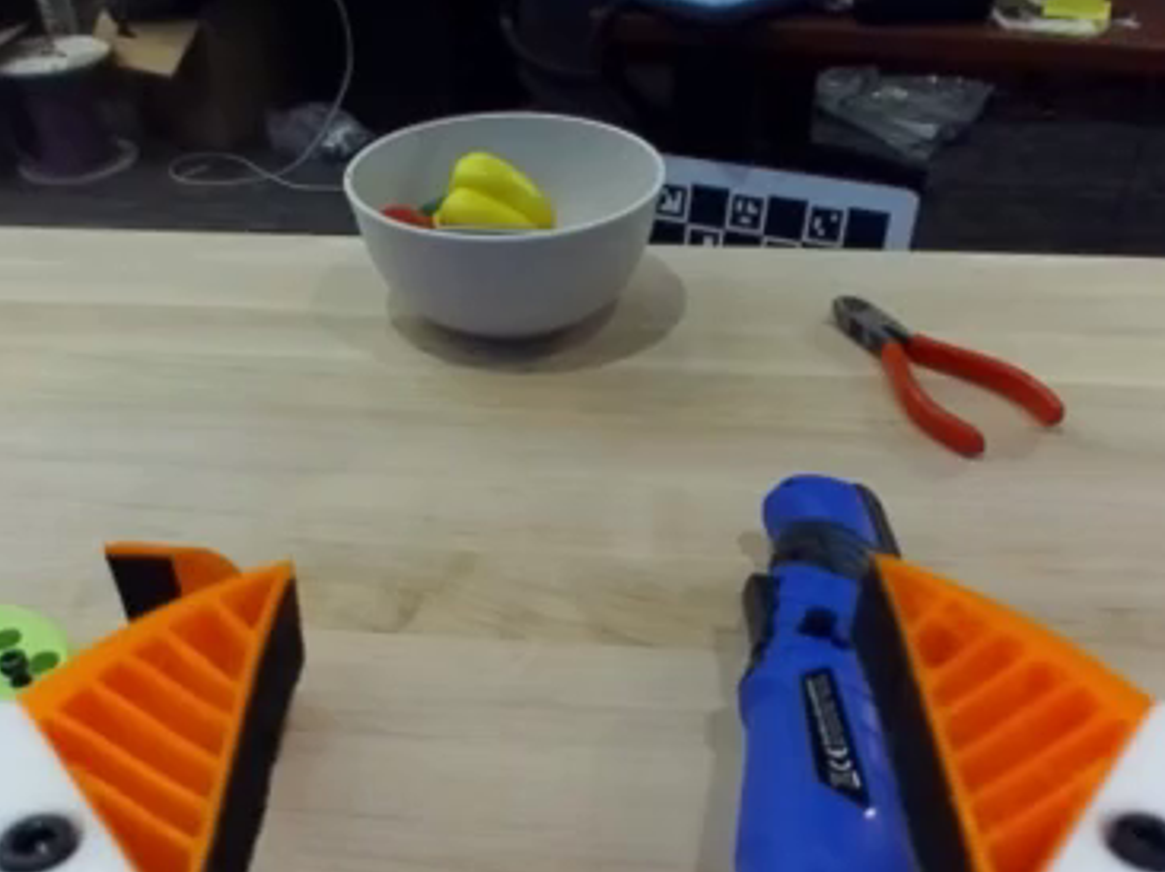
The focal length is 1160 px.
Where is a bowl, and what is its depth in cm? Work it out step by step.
Position in the image: (504, 284)
Opposite edges: (358, 224), (650, 224)
Size in the image = 650 - 358 = 292 px
Physical size ≈ 13.0 cm
Depth = focal length · physical size / size in the image = 1160 · 13.0 / 292 = 51.6 cm
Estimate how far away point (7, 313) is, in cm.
59.4
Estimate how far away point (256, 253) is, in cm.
64.4
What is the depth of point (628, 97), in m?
2.087
